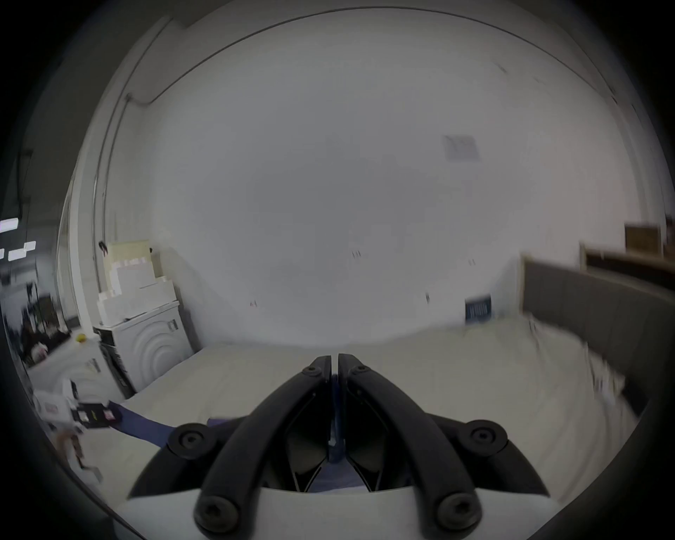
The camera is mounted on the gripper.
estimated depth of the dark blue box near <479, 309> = 937mm
